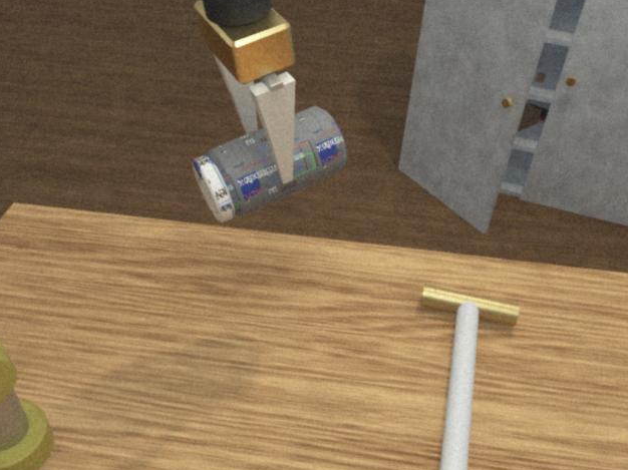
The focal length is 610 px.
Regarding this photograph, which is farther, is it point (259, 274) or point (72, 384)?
point (259, 274)

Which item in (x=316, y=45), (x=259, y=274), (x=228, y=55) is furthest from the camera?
(x=316, y=45)

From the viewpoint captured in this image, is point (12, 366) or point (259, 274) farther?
point (259, 274)

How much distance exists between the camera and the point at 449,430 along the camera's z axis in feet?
1.916

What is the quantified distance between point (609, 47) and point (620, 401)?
4.048 ft

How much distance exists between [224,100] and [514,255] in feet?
4.071

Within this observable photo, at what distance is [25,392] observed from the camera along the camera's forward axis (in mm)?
622

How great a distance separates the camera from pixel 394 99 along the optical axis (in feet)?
7.944

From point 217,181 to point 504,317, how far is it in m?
0.370

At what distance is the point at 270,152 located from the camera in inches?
22.10

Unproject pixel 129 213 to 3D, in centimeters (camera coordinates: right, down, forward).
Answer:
(-54.8, -6.3, 182.1)

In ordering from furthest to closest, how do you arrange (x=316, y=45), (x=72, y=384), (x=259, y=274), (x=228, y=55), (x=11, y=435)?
(x=316, y=45) > (x=259, y=274) > (x=72, y=384) > (x=11, y=435) > (x=228, y=55)

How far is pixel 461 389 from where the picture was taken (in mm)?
617

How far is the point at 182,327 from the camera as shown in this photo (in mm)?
694

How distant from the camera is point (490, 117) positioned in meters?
1.637

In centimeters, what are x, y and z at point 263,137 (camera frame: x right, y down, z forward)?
(-4.7, -9.0, 56.8)

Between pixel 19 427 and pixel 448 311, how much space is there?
462 millimetres

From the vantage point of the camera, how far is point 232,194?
0.556 m

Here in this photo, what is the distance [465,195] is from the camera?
5.980ft

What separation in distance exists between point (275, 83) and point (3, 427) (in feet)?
1.207

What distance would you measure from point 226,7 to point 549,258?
1.518 m

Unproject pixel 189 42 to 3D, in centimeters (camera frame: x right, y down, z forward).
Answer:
(-55.9, -86.2, 273.7)
